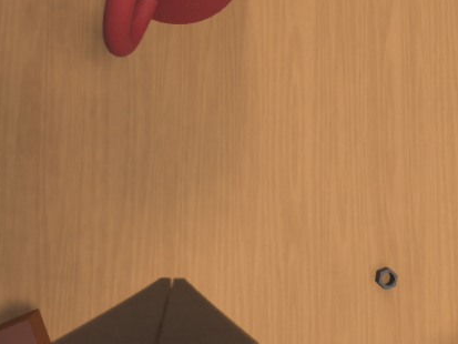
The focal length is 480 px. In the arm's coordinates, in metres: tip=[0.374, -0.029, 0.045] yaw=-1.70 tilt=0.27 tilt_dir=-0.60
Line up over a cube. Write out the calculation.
Cube: pixel (20, 331)
Spot straight below the gripper: (161, 243)
Offset right in the image ≈ -0.060 m
Offset up in the image ≈ -0.035 m
Image right, in the arm's axes = (cos(yaw), sin(yaw)) = (cos(-1.70), sin(-1.70)) = (-0.129, -0.992)
Image up, in the arm's axes = (-sin(yaw), cos(yaw)) = (0.992, -0.129)
Move = offset right × image right + offset up × image up = -0.060 × (-0.129, -0.992) + (-0.035) × (0.992, -0.129) = (-0.027, 0.064) m
New position = tip + move = (0.374, -0.029) + (-0.027, 0.064) = (0.347, 0.035) m
Length of the move = √((-0.027)² + 0.064²) = 0.069 m
Lined up already (within 0.02 m)? 0.069 ≥ 0.02, so no
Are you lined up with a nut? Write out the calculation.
Nut: pixel (390, 281)
Spot straight below the gripper: (161, 243)
Offset right in the image ≈ 0.120 m
Offset up in the image ≈ -0.020 m
Image right, in the arm's axes = (cos(yaw), sin(yaw)) = (cos(-1.70), sin(-1.70)) = (-0.129, -0.992)
Image up, in the arm's axes = (-sin(yaw), cos(yaw)) = (0.992, -0.129)
Move = offset right × image right + offset up × image up = 0.120 × (-0.129, -0.992) + (-0.020) × (0.992, -0.129) = (-0.035, -0.116) m
New position = tip + move = (0.374, -0.029) + (-0.035, -0.116) = (0.339, -0.145) m
Length of the move = √((-0.035)² + (-0.116)²) = 0.121 m
Lined up (within 0.02 m)? 0.121 ≥ 0.02, so no
